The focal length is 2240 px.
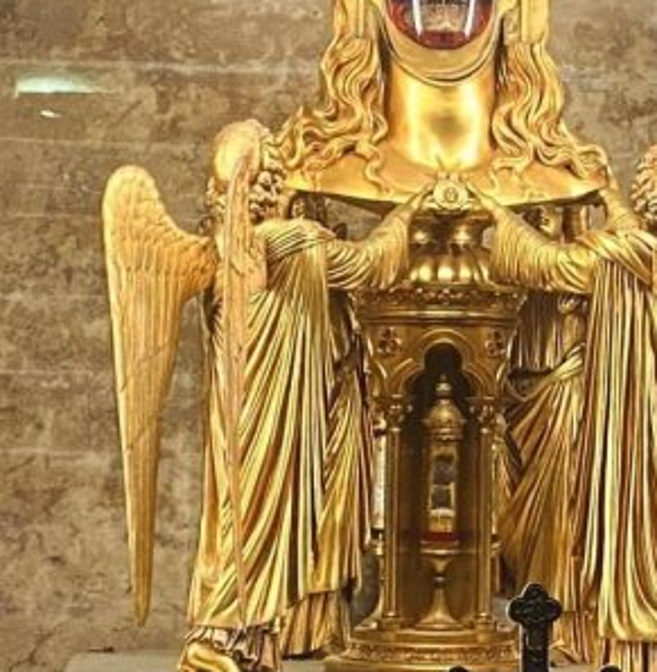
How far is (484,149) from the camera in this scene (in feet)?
15.6

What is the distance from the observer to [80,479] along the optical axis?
555 centimetres

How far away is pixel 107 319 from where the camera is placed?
5583 millimetres

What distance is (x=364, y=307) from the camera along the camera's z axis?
4595mm

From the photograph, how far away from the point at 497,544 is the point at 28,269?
149 cm

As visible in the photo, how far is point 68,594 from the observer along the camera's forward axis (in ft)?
18.1

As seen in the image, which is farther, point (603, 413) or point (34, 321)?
point (34, 321)

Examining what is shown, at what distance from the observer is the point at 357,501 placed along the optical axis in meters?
4.69

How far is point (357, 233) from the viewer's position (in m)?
5.49

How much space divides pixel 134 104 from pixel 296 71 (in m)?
0.41

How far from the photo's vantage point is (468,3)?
478 cm

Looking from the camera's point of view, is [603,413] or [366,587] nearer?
[603,413]

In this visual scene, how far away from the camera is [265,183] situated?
443cm

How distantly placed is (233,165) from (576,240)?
2.52 ft

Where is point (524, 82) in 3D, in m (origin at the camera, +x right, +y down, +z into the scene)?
(0.42, -0.54, 4.79)

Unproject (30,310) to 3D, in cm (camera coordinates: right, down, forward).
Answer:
(-73, -6, 558)

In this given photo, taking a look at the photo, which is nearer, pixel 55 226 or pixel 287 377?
pixel 287 377

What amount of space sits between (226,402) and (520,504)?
79 centimetres

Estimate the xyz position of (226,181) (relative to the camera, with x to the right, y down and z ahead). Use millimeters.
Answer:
(-196, -299, 4385)

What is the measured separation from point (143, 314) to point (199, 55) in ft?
4.58

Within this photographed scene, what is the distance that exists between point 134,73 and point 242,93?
27cm
